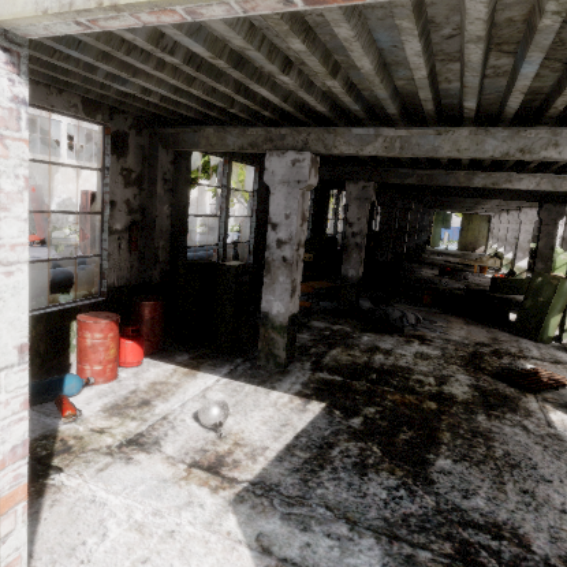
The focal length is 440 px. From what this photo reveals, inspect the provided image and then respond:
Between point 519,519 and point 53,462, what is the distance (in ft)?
16.3

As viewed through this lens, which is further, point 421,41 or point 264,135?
point 264,135

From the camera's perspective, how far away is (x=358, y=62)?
4476 mm

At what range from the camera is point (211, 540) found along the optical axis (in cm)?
393

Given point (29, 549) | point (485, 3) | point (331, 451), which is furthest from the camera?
point (331, 451)

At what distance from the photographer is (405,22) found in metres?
3.48

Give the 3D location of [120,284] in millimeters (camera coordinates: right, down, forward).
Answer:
(-3182, 12, 8434)

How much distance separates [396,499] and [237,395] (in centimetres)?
293

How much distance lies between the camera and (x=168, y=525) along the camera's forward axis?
4.06m

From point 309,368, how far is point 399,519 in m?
4.03

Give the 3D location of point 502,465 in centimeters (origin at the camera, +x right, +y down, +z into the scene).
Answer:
(272, 225, 563)

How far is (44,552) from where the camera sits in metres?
3.62

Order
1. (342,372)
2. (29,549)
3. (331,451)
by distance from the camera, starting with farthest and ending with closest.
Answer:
(342,372)
(331,451)
(29,549)

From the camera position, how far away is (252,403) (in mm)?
6656

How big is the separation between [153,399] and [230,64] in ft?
15.4

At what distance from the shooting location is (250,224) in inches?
539

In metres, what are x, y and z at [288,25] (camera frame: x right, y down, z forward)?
(0.04, -2.25, 3.72)

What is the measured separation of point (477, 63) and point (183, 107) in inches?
196

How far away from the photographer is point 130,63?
5053 mm

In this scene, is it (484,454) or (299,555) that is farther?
(484,454)

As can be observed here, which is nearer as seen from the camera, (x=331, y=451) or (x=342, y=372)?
(x=331, y=451)

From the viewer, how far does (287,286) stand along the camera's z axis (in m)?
7.86

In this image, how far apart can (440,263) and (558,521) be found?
2801 cm
